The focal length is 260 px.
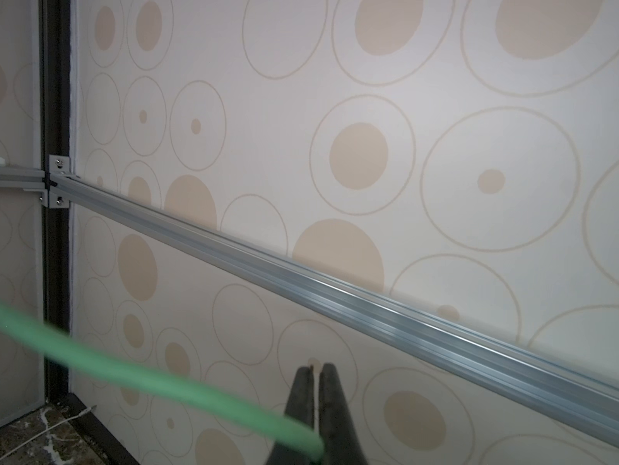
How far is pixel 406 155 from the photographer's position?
22.5 cm

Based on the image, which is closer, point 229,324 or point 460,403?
point 460,403

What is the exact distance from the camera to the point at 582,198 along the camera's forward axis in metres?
0.176

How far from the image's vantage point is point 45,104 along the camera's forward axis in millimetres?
454

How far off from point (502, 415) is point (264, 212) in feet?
0.944

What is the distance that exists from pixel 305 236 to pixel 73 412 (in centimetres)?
63.3

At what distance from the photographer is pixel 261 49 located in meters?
0.282

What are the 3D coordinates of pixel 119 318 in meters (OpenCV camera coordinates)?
(-0.343, 0.145, 0.481)

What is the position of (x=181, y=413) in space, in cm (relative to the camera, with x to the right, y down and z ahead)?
(-20.7, 27.4, 42.8)

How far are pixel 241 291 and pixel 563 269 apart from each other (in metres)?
0.319

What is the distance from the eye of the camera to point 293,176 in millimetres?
281

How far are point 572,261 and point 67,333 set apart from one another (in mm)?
811

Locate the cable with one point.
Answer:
[147,378]

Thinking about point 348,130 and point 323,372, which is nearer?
point 323,372

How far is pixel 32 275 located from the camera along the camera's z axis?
1.687 feet

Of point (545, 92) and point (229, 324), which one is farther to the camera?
point (229, 324)

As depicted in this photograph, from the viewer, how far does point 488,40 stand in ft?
0.623

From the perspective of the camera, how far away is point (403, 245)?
0.236 meters
